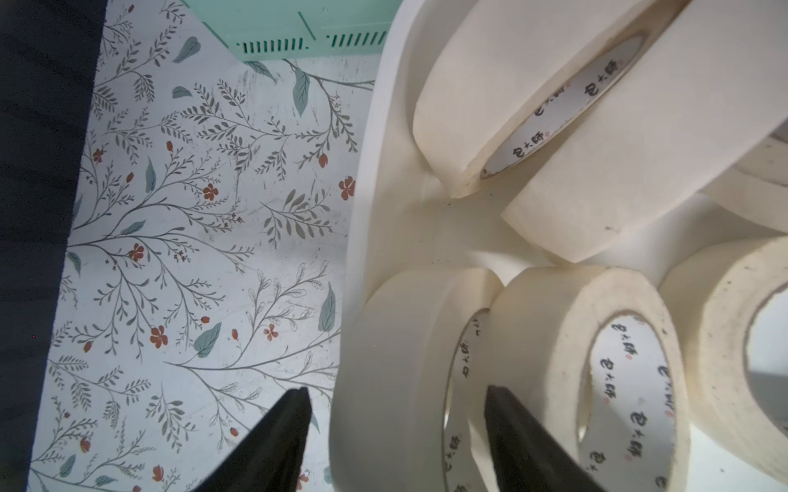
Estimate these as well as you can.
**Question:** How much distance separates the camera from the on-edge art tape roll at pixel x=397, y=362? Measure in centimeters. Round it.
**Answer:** 9 centimetres

